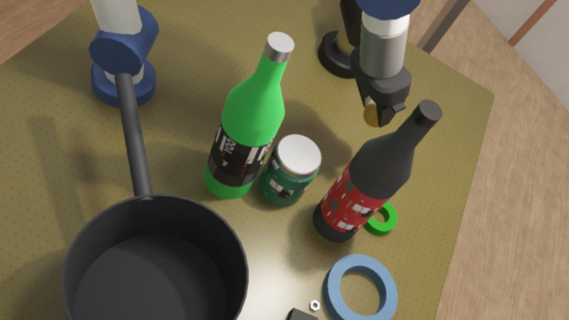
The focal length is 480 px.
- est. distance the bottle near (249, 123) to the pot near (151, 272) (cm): 24.5
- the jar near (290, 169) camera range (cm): 68.8
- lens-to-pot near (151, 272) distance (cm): 65.7
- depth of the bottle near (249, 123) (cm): 59.7
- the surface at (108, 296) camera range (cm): 62.6
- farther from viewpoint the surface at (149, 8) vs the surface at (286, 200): surface at (149, 8)
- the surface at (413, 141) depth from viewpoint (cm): 57.0
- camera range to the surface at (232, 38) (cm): 93.9
